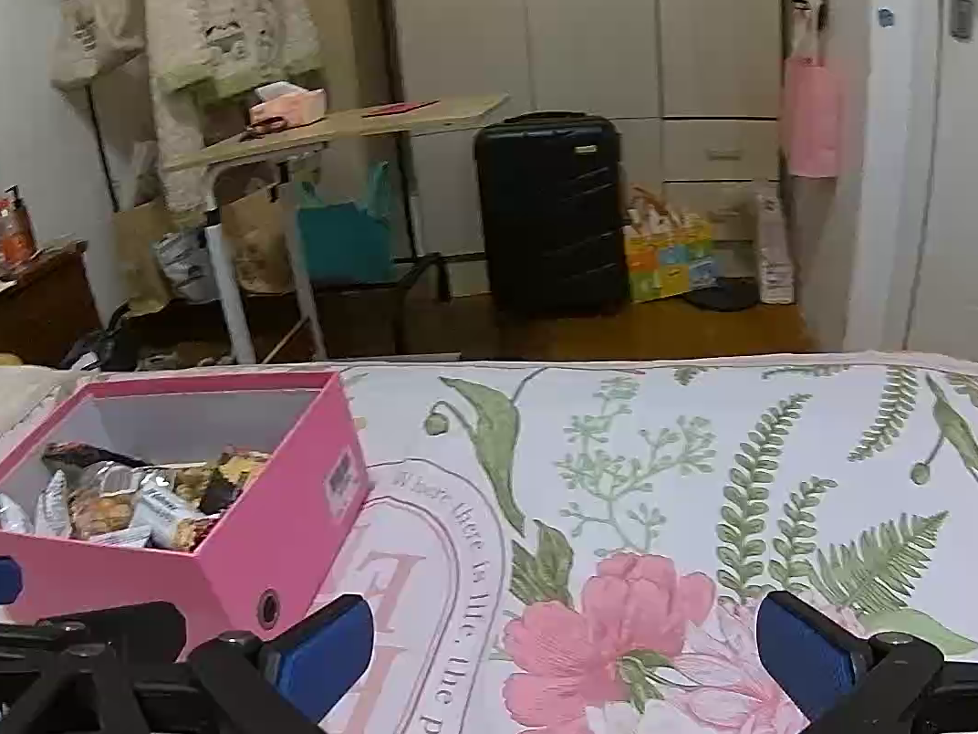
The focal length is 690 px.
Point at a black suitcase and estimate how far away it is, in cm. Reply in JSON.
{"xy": [549, 173], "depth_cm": 159.4}
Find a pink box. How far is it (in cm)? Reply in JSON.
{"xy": [254, 576], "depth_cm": 37.4}
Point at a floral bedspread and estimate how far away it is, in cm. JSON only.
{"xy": [569, 543], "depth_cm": 46.4}
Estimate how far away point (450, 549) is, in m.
0.474
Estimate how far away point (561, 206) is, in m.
1.651
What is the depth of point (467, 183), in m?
1.768
